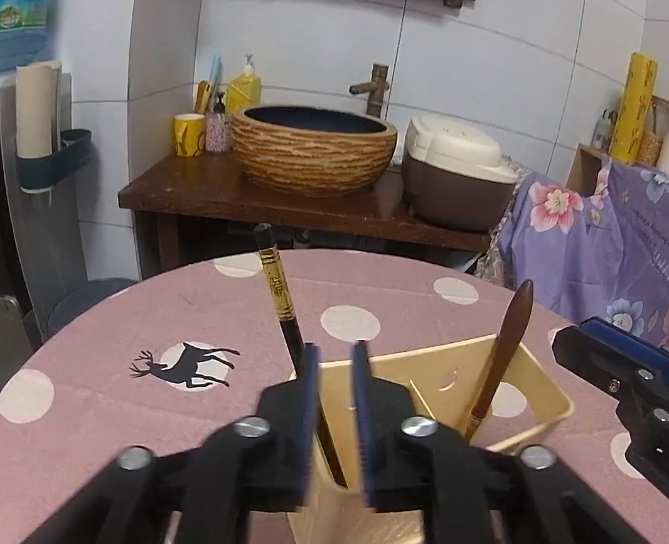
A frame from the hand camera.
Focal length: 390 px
Could you estimate how far point [444, 242] is from the camera, in cm? Format: JSON
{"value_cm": 75.8}
Give the pixel coordinates of a rice cooker. Format: JSON
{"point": [456, 173]}
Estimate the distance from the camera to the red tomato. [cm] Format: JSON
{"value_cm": null}
Guess how far point [619, 340] is from the lens. [cm] Format: JSON
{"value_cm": 14.2}
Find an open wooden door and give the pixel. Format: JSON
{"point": null}
Please report the distance between the lens and the woven-look basin. [cm] Format: JSON
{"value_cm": 69.8}
